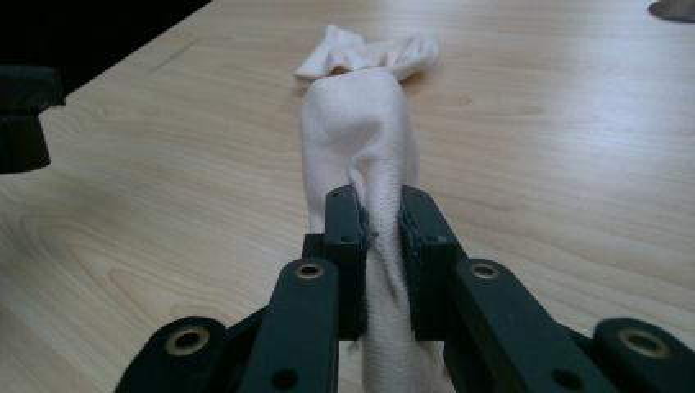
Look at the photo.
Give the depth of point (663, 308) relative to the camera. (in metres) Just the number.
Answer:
0.153
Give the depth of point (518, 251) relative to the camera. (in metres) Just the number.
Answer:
0.182
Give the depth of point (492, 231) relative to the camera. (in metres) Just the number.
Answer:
0.192
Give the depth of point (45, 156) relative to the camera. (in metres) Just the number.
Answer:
0.152
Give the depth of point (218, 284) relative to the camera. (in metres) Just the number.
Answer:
0.201
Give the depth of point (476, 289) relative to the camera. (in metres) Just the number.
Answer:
0.064
